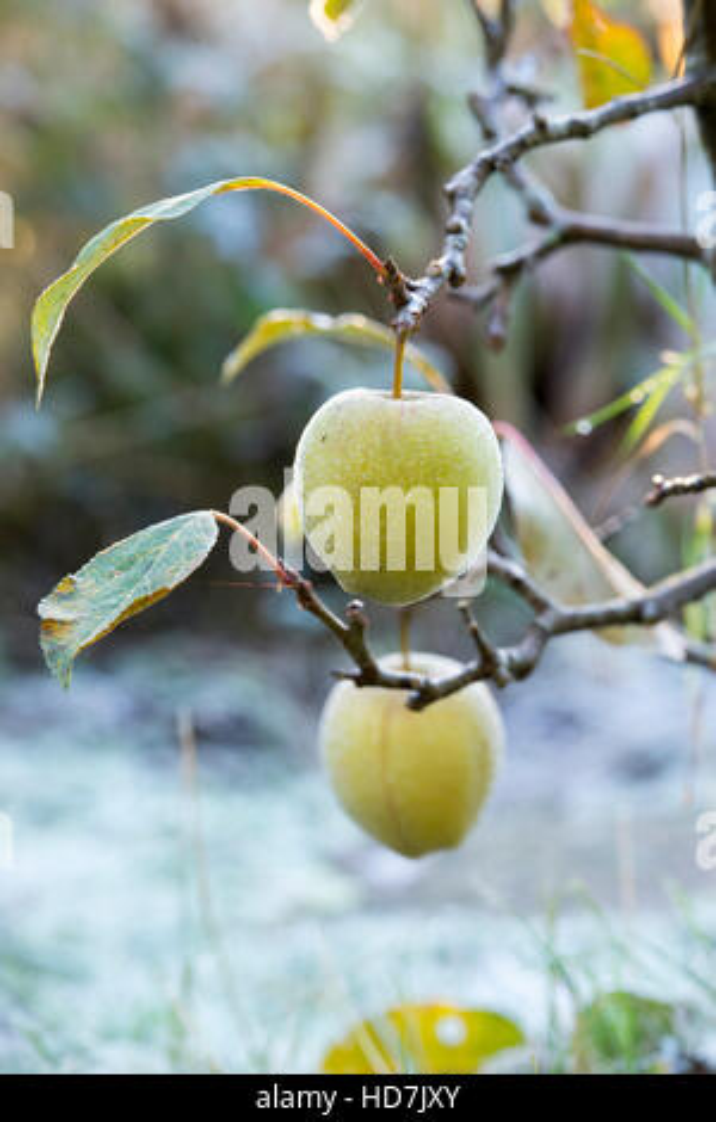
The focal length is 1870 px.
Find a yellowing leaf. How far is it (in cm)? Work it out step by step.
Position in the image: (127, 232)
Opposite edges: (34, 306), (292, 187)
Size in the image = √((292 − 34)² + (306 − 187)²) = 284 px
True size ≈ 8.2 cm
Depth = focal length × true size / size in the image = 1870 × 8.2 / 284 = 54.0 cm
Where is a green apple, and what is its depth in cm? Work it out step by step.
Position in the image: (397, 490)
Opposite edges: (390, 602), (406, 392)
Size in the image = √((406 − 390)² + (602 − 392)²) = 211 px
True size ≈ 6.5 cm
Depth = focal length × true size / size in the image = 1870 × 6.5 / 211 = 57.6 cm
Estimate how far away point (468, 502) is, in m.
0.580
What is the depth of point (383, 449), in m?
0.571
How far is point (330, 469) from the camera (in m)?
0.578
